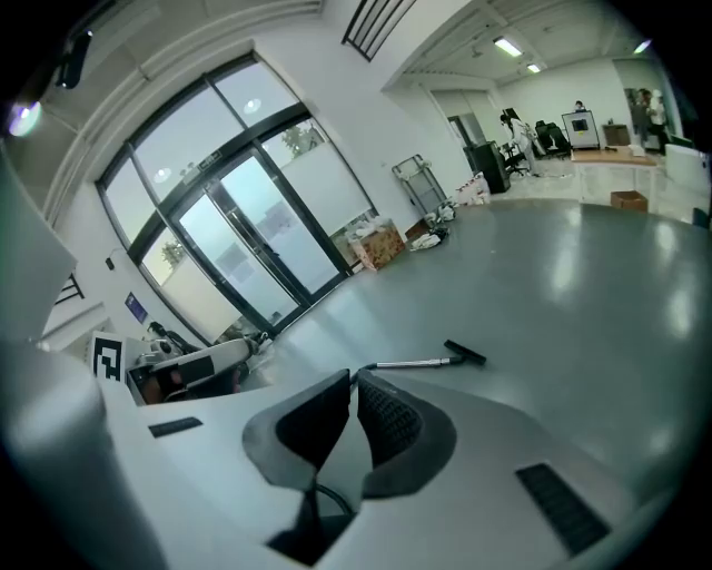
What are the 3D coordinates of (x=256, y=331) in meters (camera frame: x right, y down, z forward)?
(-1.528, 0.680, 2.435)

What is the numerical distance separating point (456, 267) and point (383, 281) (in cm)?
84.8

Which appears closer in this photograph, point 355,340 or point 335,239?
point 355,340

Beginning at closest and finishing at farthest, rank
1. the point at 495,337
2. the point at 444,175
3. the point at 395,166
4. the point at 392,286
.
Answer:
the point at 495,337 → the point at 392,286 → the point at 395,166 → the point at 444,175

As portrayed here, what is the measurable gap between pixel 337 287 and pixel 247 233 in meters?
1.538

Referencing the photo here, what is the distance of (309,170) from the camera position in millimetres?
2134

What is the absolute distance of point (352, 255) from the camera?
104.98 inches

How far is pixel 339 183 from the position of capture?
2.314 m

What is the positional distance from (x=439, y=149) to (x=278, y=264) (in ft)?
11.278

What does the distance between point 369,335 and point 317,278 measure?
1.451 m

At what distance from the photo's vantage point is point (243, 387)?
6.041 ft

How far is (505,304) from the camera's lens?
0.850 m

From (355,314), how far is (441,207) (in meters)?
2.157

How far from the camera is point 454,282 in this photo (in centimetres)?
129.4

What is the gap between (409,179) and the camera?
223.7cm

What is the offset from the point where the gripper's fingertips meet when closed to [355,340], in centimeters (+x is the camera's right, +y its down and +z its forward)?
(2.9, 40.6, 135.5)

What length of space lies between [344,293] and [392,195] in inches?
64.51

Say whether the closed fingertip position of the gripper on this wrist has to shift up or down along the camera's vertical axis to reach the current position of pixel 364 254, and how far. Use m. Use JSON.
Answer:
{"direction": "up", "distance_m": 0.517}

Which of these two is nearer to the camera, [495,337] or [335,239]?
[495,337]

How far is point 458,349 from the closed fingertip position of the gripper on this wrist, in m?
1.003

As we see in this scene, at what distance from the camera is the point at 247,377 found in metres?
1.987

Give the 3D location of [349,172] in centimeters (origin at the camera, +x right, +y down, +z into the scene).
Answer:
(-4.7, -178.9, 230.4)

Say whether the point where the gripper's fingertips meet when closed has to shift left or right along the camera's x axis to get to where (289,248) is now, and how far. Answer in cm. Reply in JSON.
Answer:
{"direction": "left", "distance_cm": 89.5}

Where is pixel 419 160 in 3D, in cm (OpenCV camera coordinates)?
(107.5, -204.6, 223.7)

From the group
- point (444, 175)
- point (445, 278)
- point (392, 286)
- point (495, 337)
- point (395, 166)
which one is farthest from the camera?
point (444, 175)

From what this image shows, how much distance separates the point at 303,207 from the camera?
2.178m

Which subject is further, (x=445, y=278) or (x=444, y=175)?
(x=444, y=175)
